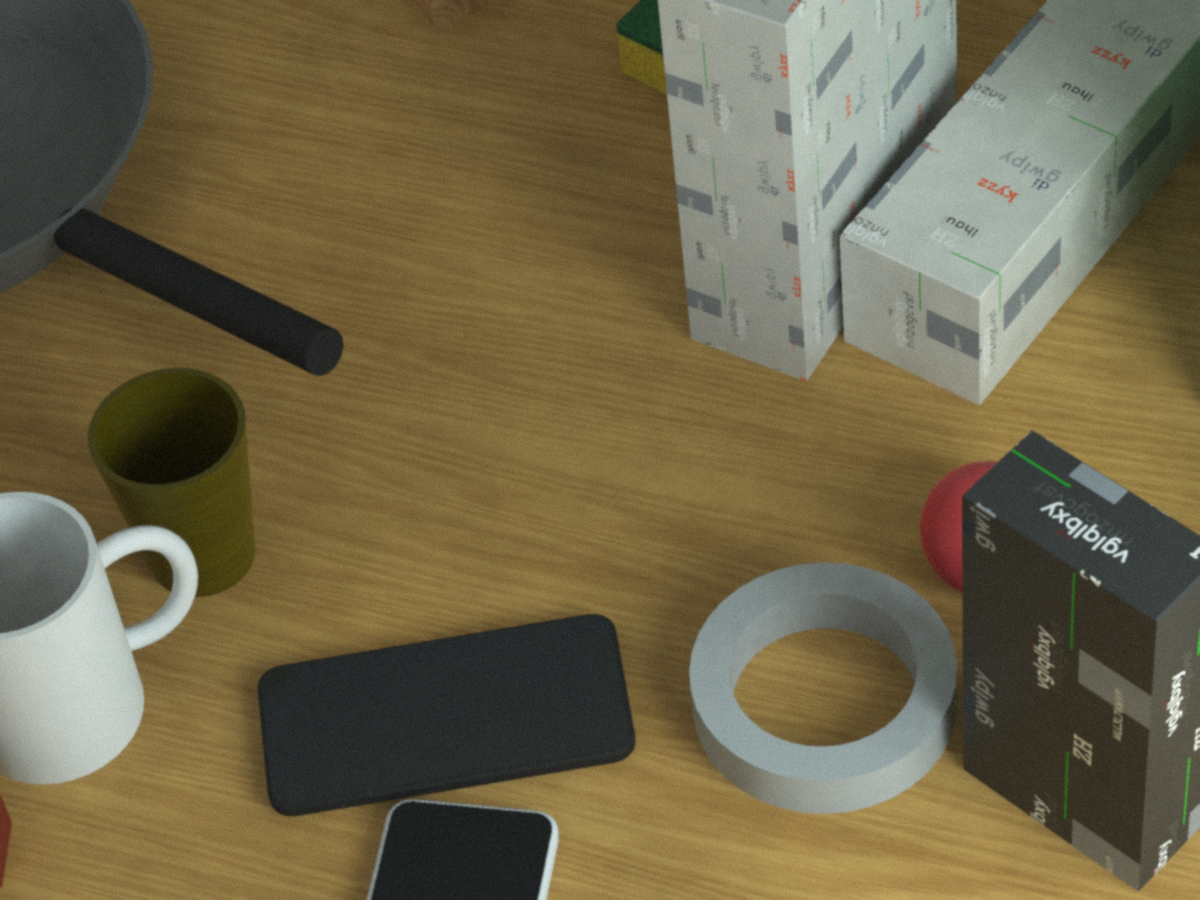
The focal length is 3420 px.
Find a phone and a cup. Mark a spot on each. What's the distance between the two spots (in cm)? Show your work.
Phone: at (444, 715), depth ≈ 140.2 cm
Cup: at (174, 447), depth ≈ 145.9 cm
Difference in the image plane ≈ 16.1 cm
Depth difference = 145.9 - 140.2 = 5.7 cm
Distance = √(difference in the image plane² + depth difference²) = √(16.1² + 5.7²) = 17.1 cm
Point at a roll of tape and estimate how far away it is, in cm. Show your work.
Position in the image: (826, 767)
Opposite edges: (692, 700), (956, 676)
Apparent span = √((956 - 692)² + (700 - 676)²) = 265 px
True span ≈ 10.7 cm
Distance from the camera = focal length × true span / apparent span = 3420 × 10.7 / 265 = 138.1 cm
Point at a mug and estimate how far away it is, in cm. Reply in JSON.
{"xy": [77, 649], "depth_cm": 135.4}
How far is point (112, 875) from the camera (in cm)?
137.6
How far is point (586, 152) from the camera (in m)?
1.611
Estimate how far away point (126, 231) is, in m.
1.536
